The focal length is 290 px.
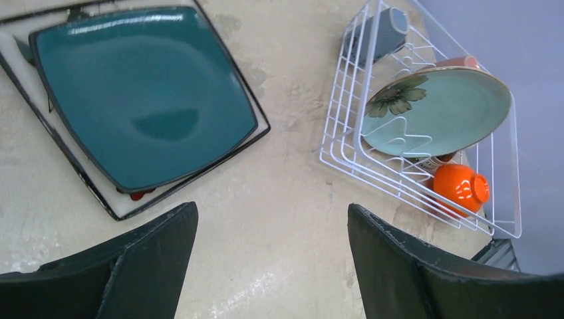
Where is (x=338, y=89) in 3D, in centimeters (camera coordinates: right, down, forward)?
(9.2, -12.3, 49.3)

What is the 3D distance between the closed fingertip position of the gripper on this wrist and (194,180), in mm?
214

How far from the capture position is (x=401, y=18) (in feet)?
1.41

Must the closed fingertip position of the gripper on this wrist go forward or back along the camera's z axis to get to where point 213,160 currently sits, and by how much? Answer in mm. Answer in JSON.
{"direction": "forward", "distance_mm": 173}

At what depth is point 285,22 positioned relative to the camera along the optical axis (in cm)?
46.0

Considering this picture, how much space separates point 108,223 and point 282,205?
8.03 inches

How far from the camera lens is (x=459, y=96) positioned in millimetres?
391

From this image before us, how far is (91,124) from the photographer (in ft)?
0.88

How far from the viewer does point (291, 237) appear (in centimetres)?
39.2

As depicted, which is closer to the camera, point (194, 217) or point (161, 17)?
point (194, 217)

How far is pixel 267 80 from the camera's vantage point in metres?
0.42

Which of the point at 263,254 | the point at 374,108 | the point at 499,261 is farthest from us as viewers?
the point at 499,261

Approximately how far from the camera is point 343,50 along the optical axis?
49.1 cm

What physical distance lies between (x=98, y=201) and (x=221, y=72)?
0.636ft

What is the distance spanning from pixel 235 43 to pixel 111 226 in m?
0.28

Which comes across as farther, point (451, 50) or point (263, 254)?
point (451, 50)

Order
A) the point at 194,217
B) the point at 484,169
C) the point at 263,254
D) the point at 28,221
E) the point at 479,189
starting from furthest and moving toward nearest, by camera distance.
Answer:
the point at 484,169
the point at 479,189
the point at 263,254
the point at 28,221
the point at 194,217

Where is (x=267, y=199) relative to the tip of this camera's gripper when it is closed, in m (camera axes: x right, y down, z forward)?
(-0.017, 0.027, 0.235)

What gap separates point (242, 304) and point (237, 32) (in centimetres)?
36.2

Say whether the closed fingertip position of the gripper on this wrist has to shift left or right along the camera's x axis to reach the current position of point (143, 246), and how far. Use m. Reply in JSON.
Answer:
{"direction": "left", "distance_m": 0.038}

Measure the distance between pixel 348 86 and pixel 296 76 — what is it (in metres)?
0.11

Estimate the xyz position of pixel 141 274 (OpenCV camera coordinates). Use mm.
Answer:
(-45, 36, 89)

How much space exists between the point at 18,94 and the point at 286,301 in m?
0.37

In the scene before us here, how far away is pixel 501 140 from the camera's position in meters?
0.66

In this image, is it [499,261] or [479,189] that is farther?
[499,261]

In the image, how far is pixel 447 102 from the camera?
40.5 centimetres

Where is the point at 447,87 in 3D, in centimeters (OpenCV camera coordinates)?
(21.8, -9.8, 38.2)
